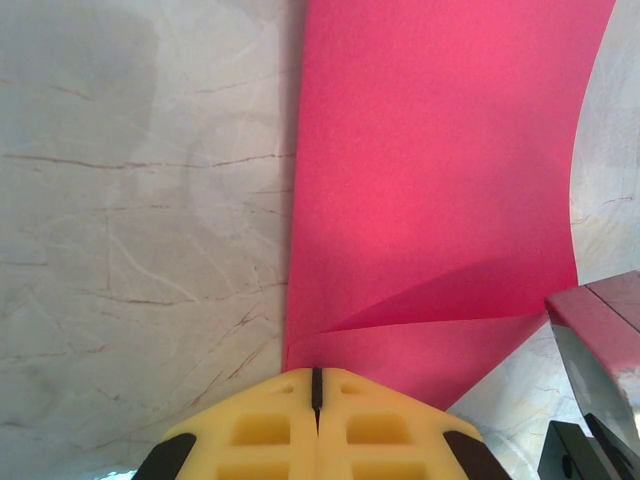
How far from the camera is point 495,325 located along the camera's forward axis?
0.132 m

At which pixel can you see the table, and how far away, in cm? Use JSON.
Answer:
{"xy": [130, 199], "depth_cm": 6.0}

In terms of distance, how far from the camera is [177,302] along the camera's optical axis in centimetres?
6.9

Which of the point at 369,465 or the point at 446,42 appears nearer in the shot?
the point at 369,465

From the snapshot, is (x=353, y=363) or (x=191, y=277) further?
(x=353, y=363)

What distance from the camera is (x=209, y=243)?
2.72 inches

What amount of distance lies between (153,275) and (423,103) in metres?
0.065

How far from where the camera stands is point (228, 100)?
2.49 inches

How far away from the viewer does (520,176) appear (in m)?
0.115

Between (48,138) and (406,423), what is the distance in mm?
70

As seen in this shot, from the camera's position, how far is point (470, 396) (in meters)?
0.140

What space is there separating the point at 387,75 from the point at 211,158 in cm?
3.9

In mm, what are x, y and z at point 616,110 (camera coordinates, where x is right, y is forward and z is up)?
(103, 133, 45)

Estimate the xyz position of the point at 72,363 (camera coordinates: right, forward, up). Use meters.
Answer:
(-0.039, 0.063, -0.020)

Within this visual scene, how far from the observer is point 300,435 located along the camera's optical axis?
0.062 metres

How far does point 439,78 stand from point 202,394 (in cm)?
8.3

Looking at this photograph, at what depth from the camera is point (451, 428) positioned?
63 mm

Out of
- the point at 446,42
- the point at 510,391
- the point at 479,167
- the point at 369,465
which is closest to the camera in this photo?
the point at 369,465
